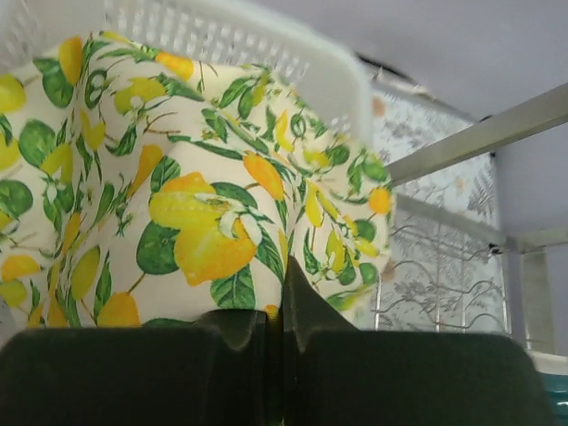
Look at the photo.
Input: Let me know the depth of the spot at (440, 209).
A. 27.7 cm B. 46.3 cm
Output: B. 46.3 cm
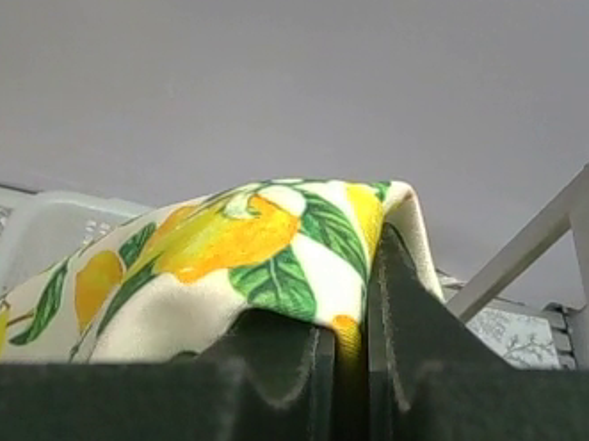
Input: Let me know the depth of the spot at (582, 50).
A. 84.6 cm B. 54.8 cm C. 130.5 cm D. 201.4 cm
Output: B. 54.8 cm
